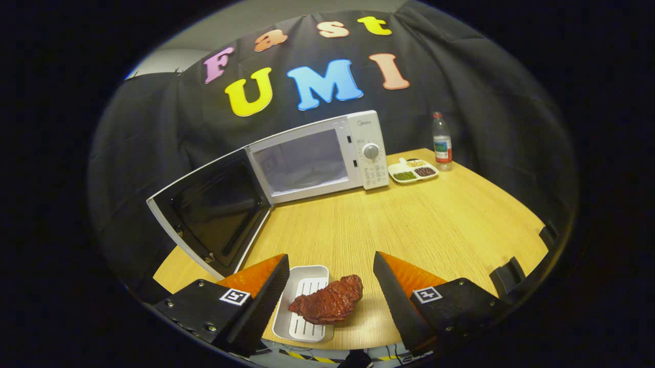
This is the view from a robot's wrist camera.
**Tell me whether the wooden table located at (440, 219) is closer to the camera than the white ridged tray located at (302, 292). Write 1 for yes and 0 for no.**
0

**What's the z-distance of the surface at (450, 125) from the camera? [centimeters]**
approximately 66.8 cm

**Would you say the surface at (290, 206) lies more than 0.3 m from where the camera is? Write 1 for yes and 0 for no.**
1

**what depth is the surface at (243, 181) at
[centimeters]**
approximately 41.4 cm

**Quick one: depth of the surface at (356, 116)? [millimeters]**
approximately 362 mm

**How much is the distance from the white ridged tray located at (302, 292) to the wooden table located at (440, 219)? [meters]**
approximately 0.301 m

